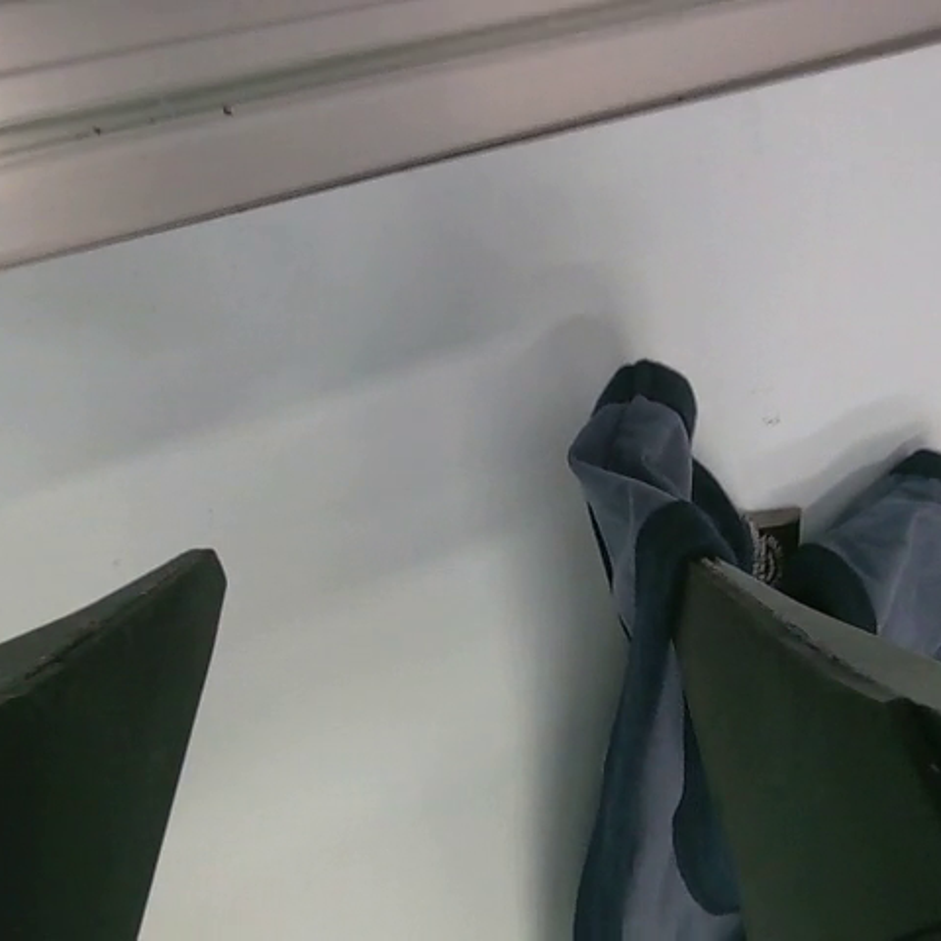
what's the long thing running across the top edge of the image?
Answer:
It's a grooved metal rail.
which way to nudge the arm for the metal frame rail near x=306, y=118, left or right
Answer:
left
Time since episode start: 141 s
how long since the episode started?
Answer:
141 s
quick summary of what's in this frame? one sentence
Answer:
Two dark gripper fingers are spread apart over a white surface, with crumpled grey-blue fabric with dark trim at the right and a metal rail across the top.
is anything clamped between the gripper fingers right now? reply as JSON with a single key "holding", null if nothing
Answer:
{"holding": null}
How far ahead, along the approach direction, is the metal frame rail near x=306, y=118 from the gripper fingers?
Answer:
around 100 mm
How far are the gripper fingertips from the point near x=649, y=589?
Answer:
around 42 mm
